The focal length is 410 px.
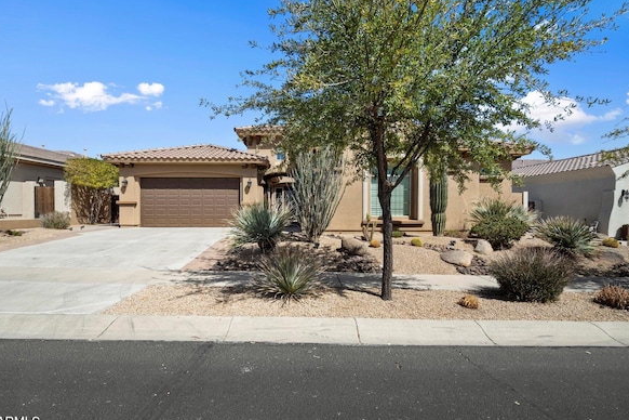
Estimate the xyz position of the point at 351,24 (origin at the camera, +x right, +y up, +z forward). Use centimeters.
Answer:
(52, 260, 581)

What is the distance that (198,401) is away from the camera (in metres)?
3.72

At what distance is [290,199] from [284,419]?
35.8 feet

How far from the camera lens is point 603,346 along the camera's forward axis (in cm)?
541

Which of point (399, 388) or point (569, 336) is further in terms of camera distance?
point (569, 336)

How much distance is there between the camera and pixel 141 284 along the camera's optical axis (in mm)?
8251

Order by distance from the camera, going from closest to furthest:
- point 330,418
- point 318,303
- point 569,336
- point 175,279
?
point 330,418, point 569,336, point 318,303, point 175,279

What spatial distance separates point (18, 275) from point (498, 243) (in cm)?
1293

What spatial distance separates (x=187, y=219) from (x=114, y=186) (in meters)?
7.13

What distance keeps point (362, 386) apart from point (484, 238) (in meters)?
10.9

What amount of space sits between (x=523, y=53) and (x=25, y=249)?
13821 mm

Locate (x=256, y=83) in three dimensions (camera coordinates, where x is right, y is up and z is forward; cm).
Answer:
(-96, 209, 685)

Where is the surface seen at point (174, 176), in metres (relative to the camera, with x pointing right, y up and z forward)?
(-6.76, 1.59, 19.81)

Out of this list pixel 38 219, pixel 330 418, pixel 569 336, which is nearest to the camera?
pixel 330 418

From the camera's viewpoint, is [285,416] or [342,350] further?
[342,350]

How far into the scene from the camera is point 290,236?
45.2 ft

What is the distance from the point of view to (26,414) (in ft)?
11.3

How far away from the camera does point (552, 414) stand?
3.60 metres

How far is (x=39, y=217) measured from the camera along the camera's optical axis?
1962 centimetres

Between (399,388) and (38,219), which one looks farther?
(38,219)

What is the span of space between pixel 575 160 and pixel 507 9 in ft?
71.2

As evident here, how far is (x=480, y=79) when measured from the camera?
228 inches

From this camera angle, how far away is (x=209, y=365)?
179 inches
